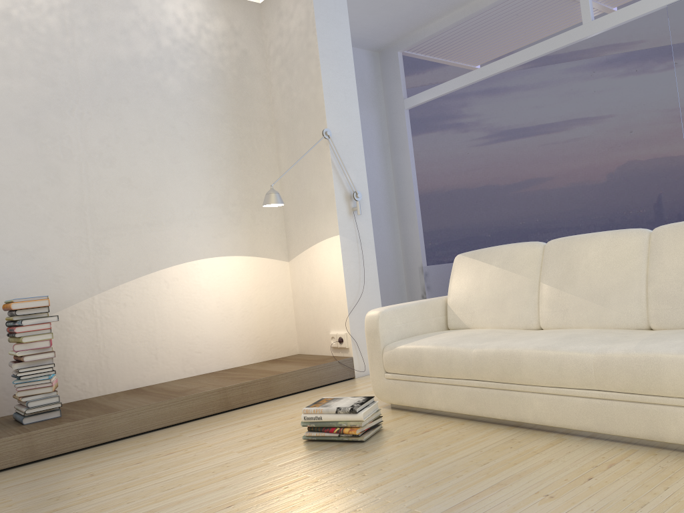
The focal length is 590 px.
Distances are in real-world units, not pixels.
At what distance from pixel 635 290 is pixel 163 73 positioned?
3547mm

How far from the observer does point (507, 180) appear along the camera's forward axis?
10.4 metres

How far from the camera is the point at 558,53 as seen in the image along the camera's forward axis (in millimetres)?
10690

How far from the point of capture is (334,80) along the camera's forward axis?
4598 mm

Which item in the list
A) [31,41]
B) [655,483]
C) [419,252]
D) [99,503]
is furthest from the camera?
[419,252]

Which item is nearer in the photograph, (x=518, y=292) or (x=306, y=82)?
(x=518, y=292)

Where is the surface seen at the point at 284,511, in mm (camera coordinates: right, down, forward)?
(-197, 879, 2042)

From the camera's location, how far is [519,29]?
7189 mm

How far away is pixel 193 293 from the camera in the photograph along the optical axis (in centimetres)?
445

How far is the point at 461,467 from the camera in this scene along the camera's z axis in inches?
89.6

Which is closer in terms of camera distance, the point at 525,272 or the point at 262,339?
the point at 525,272

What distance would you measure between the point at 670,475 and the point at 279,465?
4.89 feet

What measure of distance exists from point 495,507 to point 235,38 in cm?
421

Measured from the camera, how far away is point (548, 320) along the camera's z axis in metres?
3.15

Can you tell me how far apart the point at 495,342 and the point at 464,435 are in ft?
1.58

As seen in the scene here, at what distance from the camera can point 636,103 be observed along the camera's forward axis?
1005 cm

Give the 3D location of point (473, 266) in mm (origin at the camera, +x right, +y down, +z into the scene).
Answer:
(804, 63, 3626)

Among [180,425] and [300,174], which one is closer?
[180,425]

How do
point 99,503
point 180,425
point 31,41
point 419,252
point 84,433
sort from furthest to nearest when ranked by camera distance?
1. point 419,252
2. point 31,41
3. point 180,425
4. point 84,433
5. point 99,503

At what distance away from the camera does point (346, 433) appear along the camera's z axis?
2.77 meters

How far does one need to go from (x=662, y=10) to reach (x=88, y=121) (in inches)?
404

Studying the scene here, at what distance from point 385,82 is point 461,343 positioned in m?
5.32

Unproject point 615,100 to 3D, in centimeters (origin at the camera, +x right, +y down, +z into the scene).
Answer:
(467, -266, 1011)
